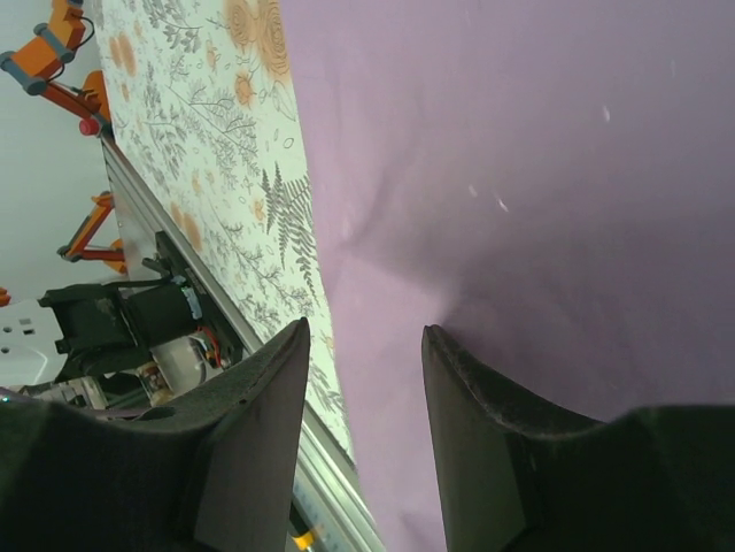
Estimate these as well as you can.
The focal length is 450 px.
1. Which one is more distant from the lens: the spot at column 304, row 441 or the spot at column 124, row 175?
My answer is the spot at column 124, row 175.
2. depth check: the spot at column 111, row 213 vs the spot at column 329, row 460, which is farther
That would be the spot at column 111, row 213.
3. Is the camera closer to the spot at column 52, row 345 than to the spot at column 83, row 135? Answer yes or no.
yes
4. How far does the camera sit from the spot at column 61, row 197 (cm)? Roughly is fine.
The spot at column 61, row 197 sits about 66 centimeters away.
5. Now find how far the spot at column 61, row 197 is from the spot at column 329, row 460. Give it in cm. Roughly is fine.
My estimate is 57 centimeters.
